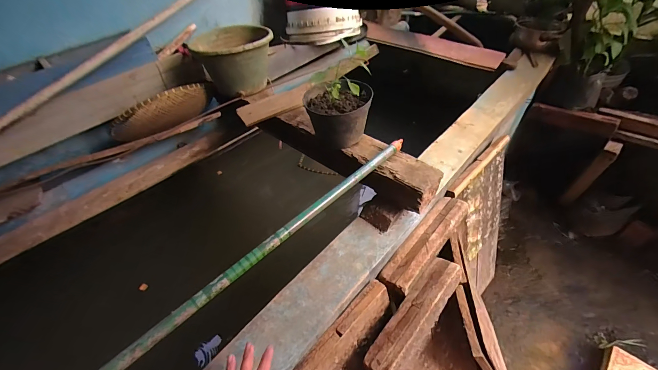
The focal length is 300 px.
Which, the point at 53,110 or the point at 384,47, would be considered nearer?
the point at 53,110

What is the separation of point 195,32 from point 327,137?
2.463 ft

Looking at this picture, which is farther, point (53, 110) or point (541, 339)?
point (541, 339)

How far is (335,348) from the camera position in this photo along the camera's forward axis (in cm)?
59.5

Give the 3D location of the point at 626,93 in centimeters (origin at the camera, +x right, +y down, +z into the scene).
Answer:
(135.2, -41.6, 136.9)

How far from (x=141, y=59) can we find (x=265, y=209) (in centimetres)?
83.0

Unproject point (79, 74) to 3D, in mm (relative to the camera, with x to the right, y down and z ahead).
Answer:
(-675, -298, 814)

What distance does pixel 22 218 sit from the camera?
783mm

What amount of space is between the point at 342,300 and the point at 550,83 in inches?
55.73

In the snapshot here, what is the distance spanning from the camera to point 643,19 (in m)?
1.293

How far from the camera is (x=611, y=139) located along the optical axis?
1.346 m

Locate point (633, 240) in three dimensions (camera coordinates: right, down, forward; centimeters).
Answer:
(139.1, 25.2, 137.4)

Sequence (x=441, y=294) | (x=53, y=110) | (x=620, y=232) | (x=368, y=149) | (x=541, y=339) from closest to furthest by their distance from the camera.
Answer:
1. (x=441, y=294)
2. (x=368, y=149)
3. (x=53, y=110)
4. (x=541, y=339)
5. (x=620, y=232)

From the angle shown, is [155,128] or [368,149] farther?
[155,128]

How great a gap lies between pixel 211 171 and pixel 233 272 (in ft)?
3.191

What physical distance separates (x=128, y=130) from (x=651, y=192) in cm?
204.0

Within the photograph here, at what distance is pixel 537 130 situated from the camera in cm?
145.9

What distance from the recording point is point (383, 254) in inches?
27.87

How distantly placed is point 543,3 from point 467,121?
897 mm

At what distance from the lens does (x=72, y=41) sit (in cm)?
90.6

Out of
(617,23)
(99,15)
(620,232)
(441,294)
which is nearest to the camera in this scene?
(441,294)

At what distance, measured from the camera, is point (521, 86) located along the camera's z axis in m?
1.148

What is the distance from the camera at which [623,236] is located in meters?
1.398
